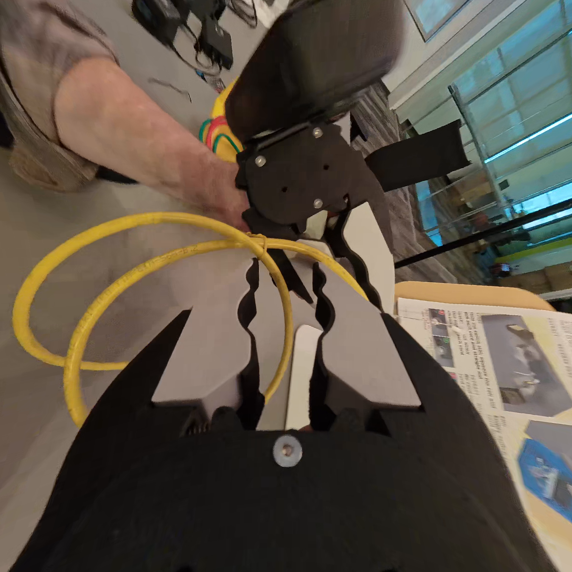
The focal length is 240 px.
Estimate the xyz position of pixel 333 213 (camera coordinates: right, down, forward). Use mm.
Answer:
(34, -53, 175)

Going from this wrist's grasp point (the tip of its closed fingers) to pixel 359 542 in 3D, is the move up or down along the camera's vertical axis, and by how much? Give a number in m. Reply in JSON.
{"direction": "down", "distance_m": 0.056}

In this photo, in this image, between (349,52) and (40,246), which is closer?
(349,52)

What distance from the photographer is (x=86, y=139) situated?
229mm

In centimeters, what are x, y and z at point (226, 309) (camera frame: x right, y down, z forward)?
(-2.3, 0.9, 9.3)

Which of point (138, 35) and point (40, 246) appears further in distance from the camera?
point (138, 35)

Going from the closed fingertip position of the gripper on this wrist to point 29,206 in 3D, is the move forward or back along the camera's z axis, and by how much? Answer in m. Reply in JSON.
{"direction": "forward", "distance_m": 0.105}

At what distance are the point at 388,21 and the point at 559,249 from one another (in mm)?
6679

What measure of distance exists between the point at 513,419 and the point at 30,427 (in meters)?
0.504

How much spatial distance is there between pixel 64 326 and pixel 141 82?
397 mm

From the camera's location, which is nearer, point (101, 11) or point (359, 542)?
point (359, 542)

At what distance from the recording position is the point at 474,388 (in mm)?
303

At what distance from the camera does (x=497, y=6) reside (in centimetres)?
322.0

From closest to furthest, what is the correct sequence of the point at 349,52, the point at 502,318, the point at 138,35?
1. the point at 349,52
2. the point at 502,318
3. the point at 138,35

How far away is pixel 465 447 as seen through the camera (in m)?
0.054

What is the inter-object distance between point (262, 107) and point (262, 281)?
1.126 feet

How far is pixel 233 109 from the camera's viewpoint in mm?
127

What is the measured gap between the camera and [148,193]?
345mm

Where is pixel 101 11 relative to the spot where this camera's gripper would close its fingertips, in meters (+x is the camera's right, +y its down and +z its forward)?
(-0.291, -0.417, 0.224)

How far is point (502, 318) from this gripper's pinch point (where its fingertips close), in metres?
0.362

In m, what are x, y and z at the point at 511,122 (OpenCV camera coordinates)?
(4.252, -3.077, 4.528)

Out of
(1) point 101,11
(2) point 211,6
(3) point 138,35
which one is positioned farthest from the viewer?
(2) point 211,6

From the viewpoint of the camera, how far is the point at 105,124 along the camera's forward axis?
0.718 feet

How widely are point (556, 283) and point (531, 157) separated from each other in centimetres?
265.1

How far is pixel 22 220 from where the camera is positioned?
0.251 metres

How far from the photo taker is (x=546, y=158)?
189.77 inches

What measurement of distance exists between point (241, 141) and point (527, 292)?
1.469 feet
